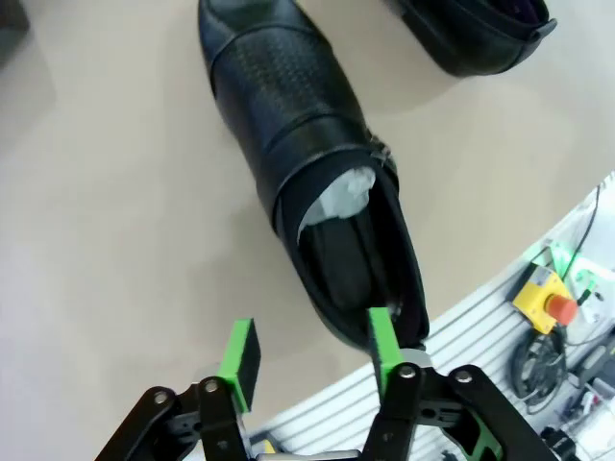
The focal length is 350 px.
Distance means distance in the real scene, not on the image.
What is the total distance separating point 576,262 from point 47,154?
0.687 metres

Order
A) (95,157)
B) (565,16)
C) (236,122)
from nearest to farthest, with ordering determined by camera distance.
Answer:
(236,122) < (95,157) < (565,16)

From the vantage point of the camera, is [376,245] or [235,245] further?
[235,245]

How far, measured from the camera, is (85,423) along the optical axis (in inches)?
10.38

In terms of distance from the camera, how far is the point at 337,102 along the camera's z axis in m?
0.174

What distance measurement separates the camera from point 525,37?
0.539ft

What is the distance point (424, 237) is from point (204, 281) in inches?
7.01

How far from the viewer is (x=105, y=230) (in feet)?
0.767

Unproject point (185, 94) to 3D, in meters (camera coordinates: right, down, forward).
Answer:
(-0.089, -0.101, 0.224)

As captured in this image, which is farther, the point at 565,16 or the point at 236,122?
the point at 565,16

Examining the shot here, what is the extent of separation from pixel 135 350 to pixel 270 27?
264 millimetres

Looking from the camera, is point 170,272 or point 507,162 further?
point 507,162

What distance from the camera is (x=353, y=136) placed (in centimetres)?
16.3

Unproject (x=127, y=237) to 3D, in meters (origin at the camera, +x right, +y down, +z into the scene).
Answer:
(-0.138, 0.001, 0.238)

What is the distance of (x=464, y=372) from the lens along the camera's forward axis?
97mm

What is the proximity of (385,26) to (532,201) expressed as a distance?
0.210 metres

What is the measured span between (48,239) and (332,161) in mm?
236

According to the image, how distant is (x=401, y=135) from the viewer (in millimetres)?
255

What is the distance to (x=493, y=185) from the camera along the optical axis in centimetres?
27.8

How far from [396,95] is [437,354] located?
1.238ft

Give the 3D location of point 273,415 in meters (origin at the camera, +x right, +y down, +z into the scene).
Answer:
(-0.035, 0.164, 0.290)

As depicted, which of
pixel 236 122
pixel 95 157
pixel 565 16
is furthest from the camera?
pixel 565 16

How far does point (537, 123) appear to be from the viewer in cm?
27.3
